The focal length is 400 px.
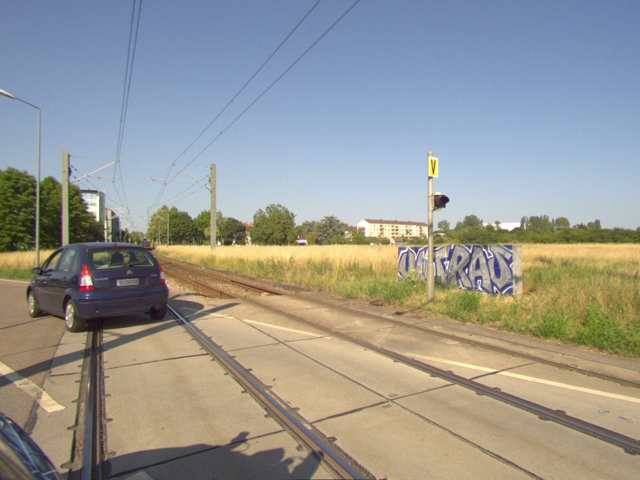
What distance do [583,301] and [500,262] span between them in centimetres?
236

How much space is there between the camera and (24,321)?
8281 mm

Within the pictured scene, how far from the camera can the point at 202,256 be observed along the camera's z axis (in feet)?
107

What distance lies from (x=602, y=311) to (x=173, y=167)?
2756 cm

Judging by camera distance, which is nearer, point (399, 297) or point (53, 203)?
point (399, 297)

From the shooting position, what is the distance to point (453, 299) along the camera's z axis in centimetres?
822

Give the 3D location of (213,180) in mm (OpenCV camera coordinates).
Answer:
(-7834, -4300, 29759)

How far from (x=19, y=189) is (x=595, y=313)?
192ft

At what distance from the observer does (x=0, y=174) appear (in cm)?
4834

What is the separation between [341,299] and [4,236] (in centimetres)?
5120

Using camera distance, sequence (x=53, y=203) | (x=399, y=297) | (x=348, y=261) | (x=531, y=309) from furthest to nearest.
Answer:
(x=53, y=203)
(x=348, y=261)
(x=399, y=297)
(x=531, y=309)

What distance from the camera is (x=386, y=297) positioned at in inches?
365

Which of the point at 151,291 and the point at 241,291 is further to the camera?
the point at 241,291

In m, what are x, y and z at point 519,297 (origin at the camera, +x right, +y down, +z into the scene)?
(4.26, 1.20, 8.39)

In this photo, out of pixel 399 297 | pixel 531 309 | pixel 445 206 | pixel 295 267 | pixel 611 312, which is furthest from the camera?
pixel 295 267

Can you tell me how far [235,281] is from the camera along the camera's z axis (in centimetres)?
1849

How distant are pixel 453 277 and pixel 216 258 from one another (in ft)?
58.0

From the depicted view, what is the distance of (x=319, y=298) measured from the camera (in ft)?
35.7

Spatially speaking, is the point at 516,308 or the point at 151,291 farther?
the point at 516,308

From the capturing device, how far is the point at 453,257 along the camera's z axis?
10368mm

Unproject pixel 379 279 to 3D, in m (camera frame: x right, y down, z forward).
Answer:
(1.77, 1.15, 11.75)

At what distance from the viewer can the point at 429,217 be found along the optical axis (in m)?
8.35

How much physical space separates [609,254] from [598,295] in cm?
1164
